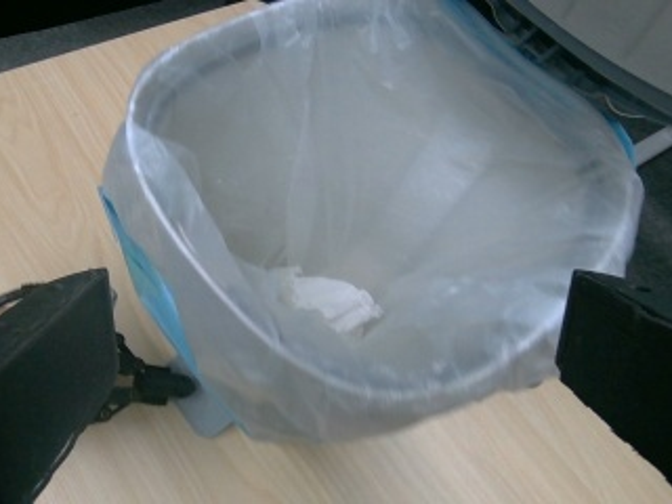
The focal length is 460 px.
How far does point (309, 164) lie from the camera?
29.3 centimetres

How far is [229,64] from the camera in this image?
21.7cm

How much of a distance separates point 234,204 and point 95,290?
212 millimetres

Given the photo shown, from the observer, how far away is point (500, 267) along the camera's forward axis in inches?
8.74

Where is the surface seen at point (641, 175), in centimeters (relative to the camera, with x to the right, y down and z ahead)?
(102.6, -26.0, 163.6)

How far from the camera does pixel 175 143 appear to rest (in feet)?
0.64

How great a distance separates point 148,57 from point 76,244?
0.26 meters

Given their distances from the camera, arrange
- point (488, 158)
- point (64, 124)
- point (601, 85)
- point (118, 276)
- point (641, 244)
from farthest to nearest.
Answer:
point (641, 244) → point (64, 124) → point (118, 276) → point (488, 158) → point (601, 85)

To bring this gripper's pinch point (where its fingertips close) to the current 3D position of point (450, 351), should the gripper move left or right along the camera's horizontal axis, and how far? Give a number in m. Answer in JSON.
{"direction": "right", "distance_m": 0.042}

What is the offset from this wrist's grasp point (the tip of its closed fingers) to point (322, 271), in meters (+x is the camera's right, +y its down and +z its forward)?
(-0.010, 0.010, 0.259)

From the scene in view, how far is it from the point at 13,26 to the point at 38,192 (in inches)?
44.05

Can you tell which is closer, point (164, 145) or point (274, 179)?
point (164, 145)

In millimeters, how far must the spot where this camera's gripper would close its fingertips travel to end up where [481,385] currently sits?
76

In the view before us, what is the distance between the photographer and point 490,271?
22.6 centimetres

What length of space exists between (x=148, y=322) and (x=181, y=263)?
251 mm

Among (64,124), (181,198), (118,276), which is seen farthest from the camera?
(64,124)

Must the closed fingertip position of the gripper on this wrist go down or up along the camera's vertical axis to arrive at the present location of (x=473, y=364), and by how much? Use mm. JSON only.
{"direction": "down", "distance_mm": 32}

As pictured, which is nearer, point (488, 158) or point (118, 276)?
point (488, 158)

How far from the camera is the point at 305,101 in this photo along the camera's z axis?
0.861ft

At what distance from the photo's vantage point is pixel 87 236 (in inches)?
15.52

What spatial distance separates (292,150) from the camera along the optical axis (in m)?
0.28

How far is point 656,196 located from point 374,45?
1.69 metres

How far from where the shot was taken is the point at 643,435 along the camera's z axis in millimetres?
74

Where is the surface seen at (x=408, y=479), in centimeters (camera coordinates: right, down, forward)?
(5.6, 17.9, 36.4)

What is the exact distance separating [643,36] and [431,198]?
13.6cm

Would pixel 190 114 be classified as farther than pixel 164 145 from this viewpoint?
Yes

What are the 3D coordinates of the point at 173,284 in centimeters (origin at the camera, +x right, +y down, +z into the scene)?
(-5.9, 1.2, 16.1)
